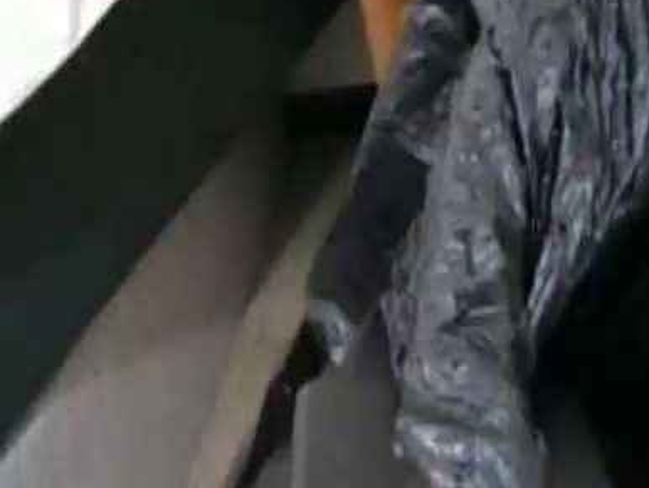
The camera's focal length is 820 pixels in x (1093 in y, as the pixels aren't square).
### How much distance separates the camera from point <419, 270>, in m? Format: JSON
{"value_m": 0.115}

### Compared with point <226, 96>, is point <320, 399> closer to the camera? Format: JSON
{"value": true}

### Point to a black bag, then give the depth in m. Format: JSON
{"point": [485, 434], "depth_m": 0.097}

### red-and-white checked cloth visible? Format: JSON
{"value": false}

